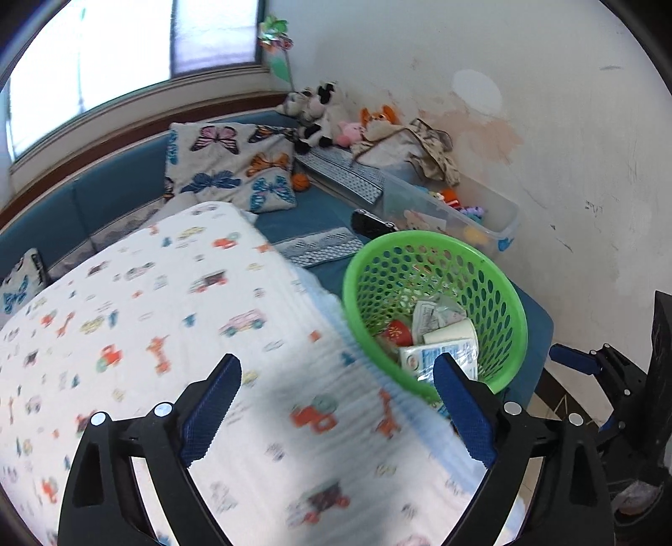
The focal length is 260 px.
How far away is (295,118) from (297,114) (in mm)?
30

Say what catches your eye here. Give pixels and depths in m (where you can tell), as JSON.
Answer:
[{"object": "basket", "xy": [433, 314], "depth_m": 0.425}, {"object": "car-print blanket", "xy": [168, 314], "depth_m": 0.270}, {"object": "carton", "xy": [434, 352]}, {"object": "cup", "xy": [451, 334], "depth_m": 0.370}]

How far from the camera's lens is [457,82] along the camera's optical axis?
621 mm

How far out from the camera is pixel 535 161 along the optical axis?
0.561 meters

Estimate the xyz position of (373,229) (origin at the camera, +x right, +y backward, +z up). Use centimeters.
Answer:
(13.0, -86.1, 19.0)

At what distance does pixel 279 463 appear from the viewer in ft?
0.579

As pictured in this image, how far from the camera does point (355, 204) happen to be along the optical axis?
1.021 metres

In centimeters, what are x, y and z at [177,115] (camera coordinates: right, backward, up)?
(-82.9, -94.4, 89.5)

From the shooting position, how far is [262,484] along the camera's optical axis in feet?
0.529

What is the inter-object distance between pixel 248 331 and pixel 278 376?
63 millimetres

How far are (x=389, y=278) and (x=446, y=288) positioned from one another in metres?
0.112

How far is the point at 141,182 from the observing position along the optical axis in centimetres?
81.5

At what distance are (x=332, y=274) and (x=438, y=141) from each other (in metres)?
0.608

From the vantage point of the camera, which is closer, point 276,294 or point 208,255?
point 276,294

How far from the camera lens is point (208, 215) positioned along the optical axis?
42.4 centimetres

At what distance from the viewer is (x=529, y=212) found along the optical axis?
66.0 cm

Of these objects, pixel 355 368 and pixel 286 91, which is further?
pixel 286 91
